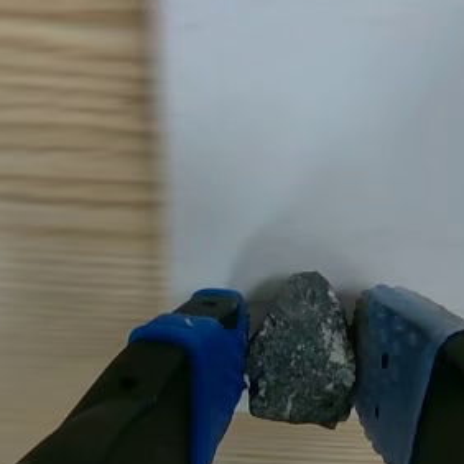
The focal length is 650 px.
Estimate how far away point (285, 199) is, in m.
0.113
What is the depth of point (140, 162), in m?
0.119
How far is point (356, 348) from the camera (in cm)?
13.4
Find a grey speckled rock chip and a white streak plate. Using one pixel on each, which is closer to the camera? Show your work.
Grey speckled rock chip: at (301, 349), depth ≈ 12.7 cm
White streak plate: at (369, 106), depth ≈ 10.2 cm
Comparison: 10.2 < 12.7
Closer: white streak plate
